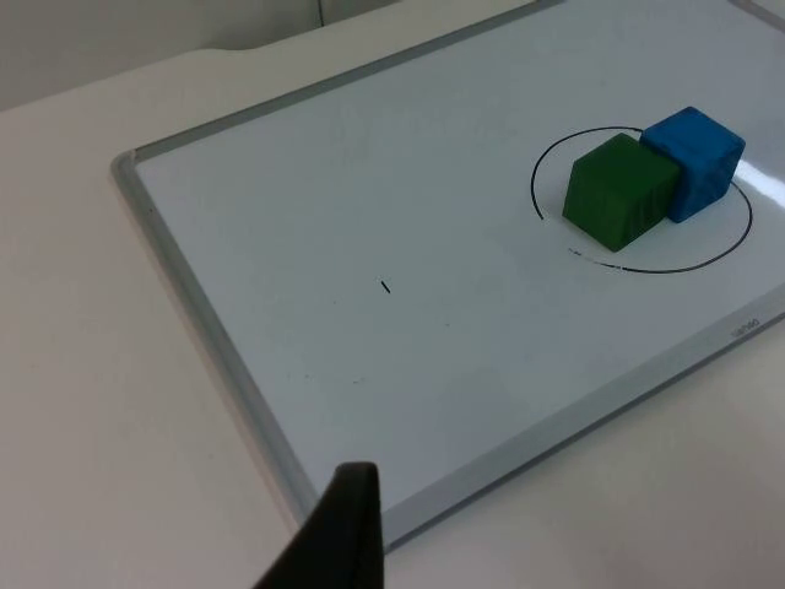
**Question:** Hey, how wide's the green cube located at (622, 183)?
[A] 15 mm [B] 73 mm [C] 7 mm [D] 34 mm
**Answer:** [B] 73 mm

